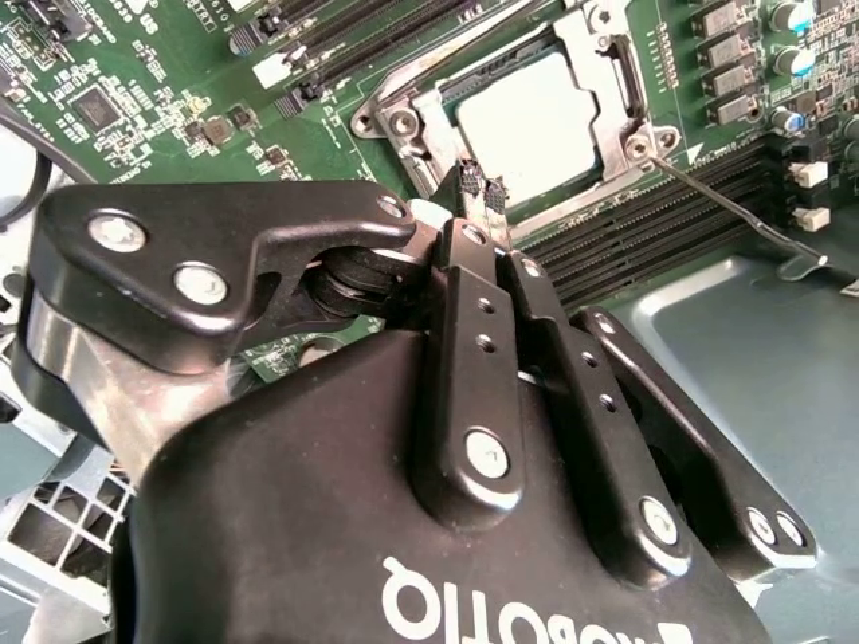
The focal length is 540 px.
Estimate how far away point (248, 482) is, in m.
0.060
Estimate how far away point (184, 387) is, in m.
0.075
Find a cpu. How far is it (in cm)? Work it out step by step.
Position in the image: (530, 113)
Edges: (479, 160), (591, 99)
Apparent size = sqrt((591 - 479)^2 + (160 - 99)^2) = 128 px
Actual size ≈ 4.1 cm
Distance = focal length * actual size / apparent size = 540 * 4.1 / 128 = 17.3 cm
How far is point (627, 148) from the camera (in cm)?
18.4
